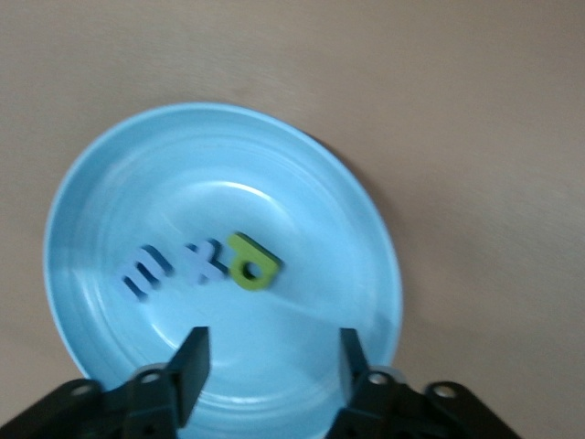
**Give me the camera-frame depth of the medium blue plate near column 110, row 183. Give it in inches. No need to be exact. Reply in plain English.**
The camera sees the medium blue plate near column 110, row 183 at a depth of 8 inches.

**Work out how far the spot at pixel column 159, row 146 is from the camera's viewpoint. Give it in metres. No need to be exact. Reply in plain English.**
Along the camera's viewing axis, the spot at pixel column 159, row 146 is 0.19 metres out.

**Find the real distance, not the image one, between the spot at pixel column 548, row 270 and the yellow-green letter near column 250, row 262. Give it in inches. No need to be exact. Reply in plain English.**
In the real scene, the spot at pixel column 548, row 270 and the yellow-green letter near column 250, row 262 are separated by 6 inches, point to point.

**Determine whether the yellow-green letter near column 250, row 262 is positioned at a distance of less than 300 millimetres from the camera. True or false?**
True.

